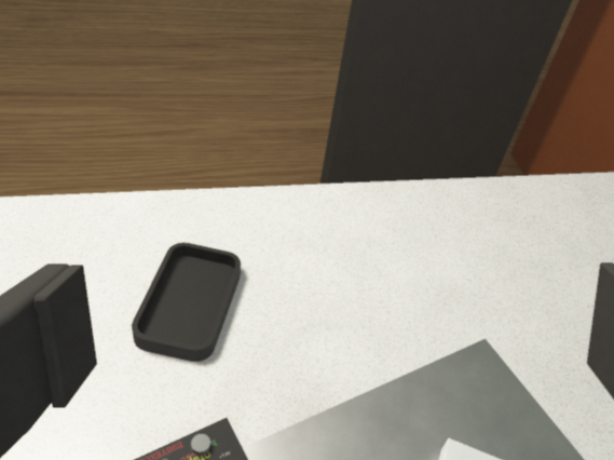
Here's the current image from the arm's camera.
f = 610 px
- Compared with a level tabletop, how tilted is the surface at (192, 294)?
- Approximately 0 degrees.
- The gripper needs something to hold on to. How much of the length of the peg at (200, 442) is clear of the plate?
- Approximately 0.6cm.
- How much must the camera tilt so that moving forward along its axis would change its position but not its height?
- Approximately 45 degrees.
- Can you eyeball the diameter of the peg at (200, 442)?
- Approximately 1.3cm.
